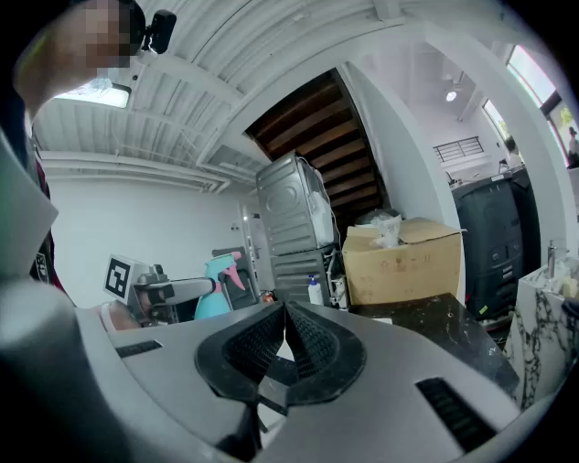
Judging from the image, how far is the spot at pixel (x=258, y=147) from the spot at pixel (x=217, y=170)?
A) 0.7 m
B) 1.5 m
A)
Straight-line distance, the spot at pixel (x=187, y=256) to the spot at pixel (x=406, y=280)?
A) 1.5 m
B) 2.4 m
B)
Range to the spot at pixel (x=285, y=177)?
A) 0.2 m
B) 0.4 m
C) 0.7 m
D) 1.1 m
D)
From this vantage point, how far off is the spot at pixel (x=217, y=170)?
A) 3.1 m
B) 4.9 m
C) 1.9 m
C)
does the spot at pixel (x=218, y=115) exceed 0.6 m in distance from the camera
A) No
B) Yes
B)
